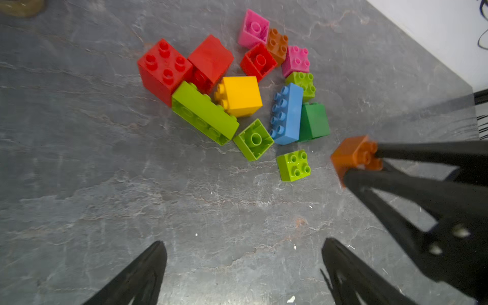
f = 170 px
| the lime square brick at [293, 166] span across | 36 millimeters |
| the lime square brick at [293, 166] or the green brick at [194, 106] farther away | the lime square brick |
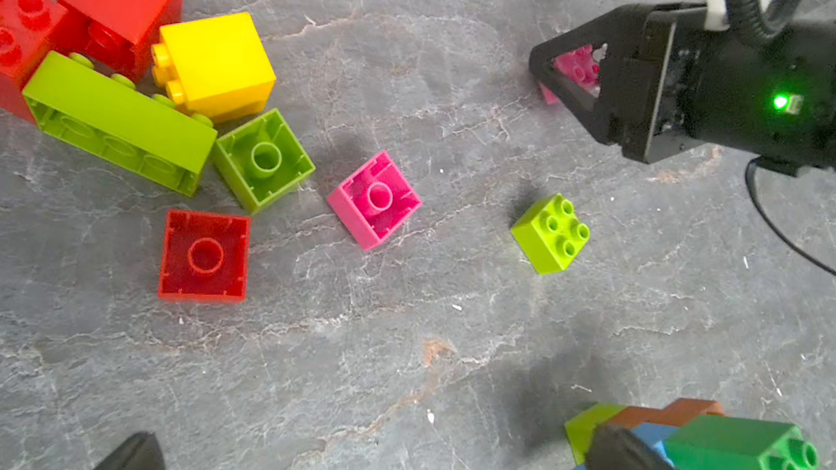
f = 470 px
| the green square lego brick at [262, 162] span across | 36 millimeters |
